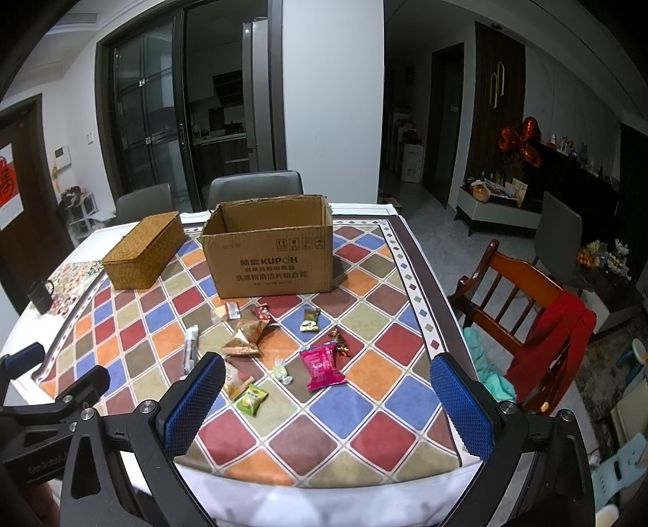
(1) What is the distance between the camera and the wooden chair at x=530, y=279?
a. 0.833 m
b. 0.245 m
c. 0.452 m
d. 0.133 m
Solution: c.
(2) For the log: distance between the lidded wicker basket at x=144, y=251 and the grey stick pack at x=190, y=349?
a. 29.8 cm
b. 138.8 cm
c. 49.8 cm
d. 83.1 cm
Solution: a.
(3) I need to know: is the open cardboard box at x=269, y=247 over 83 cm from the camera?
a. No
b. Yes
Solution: a.
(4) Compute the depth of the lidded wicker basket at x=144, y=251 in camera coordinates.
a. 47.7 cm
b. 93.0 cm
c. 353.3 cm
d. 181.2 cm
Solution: a.
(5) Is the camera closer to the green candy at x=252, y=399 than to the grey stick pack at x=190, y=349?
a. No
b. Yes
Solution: b.
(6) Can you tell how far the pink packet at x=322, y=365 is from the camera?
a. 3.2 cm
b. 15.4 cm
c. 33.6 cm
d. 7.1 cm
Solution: c.
